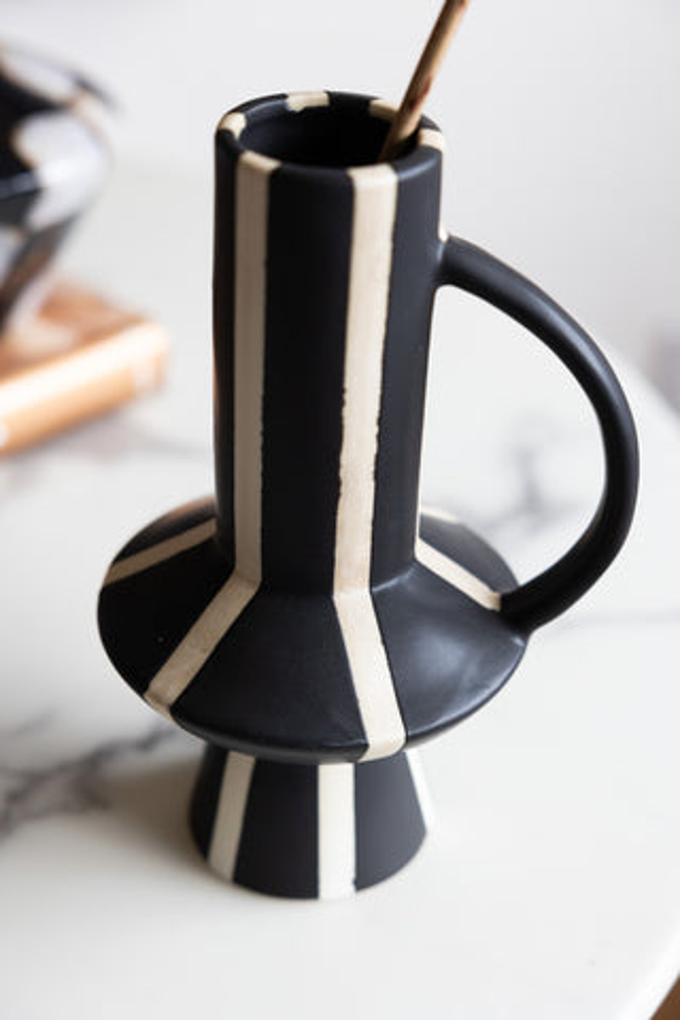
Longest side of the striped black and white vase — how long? ~9.0 inches
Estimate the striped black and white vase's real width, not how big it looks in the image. ~5.5 inches
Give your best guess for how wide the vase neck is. ~2.3 inches
